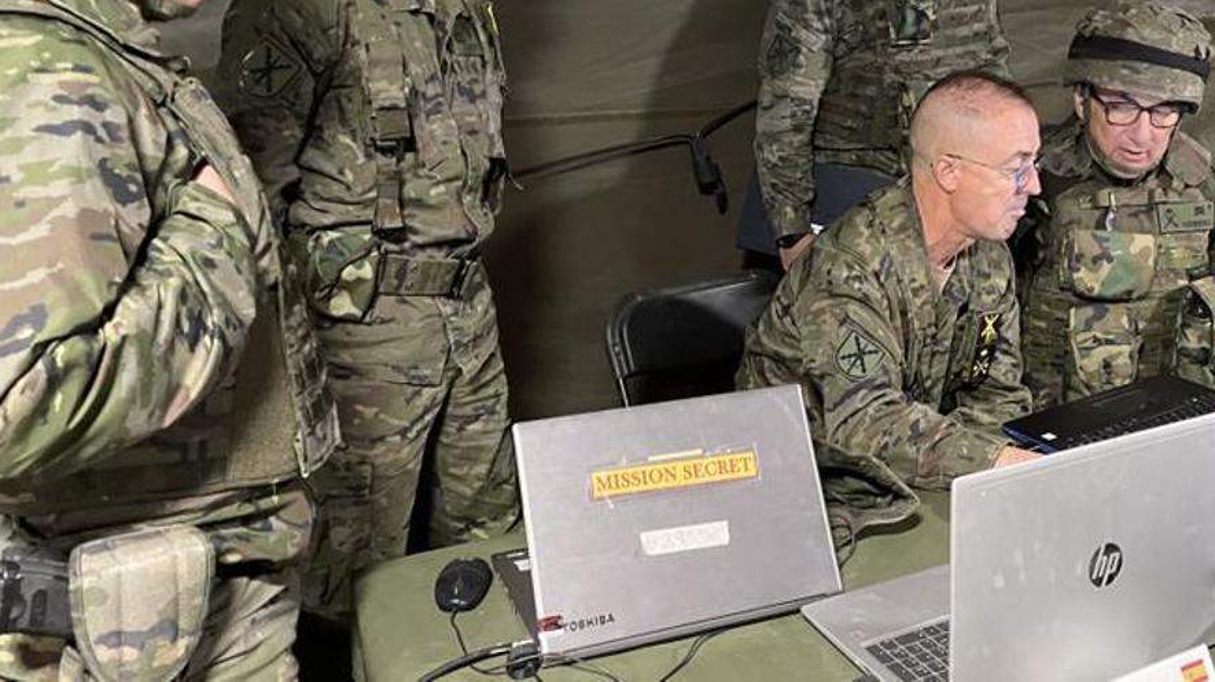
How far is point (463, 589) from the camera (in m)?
1.53
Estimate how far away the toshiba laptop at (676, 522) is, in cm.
147.2
